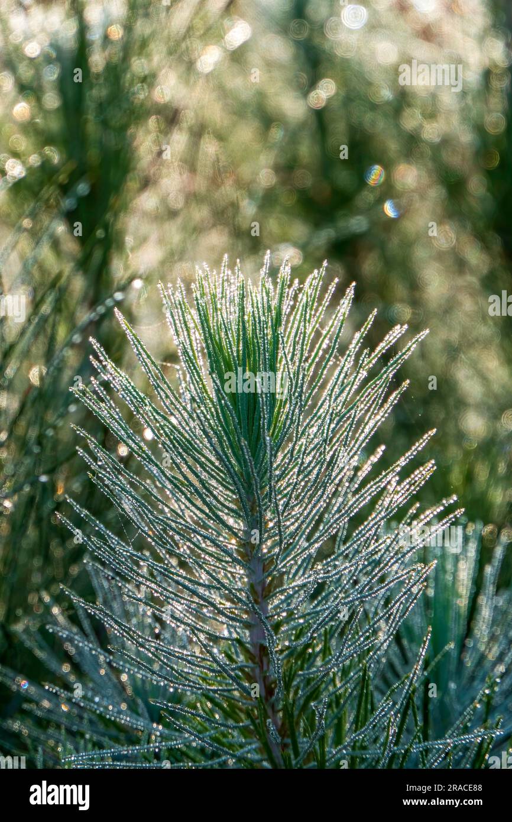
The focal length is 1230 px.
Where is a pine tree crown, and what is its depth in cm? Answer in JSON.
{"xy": [263, 534], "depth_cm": 68.3}
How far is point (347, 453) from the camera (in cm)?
67.3
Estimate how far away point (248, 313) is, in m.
0.666
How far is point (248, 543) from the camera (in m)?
0.686
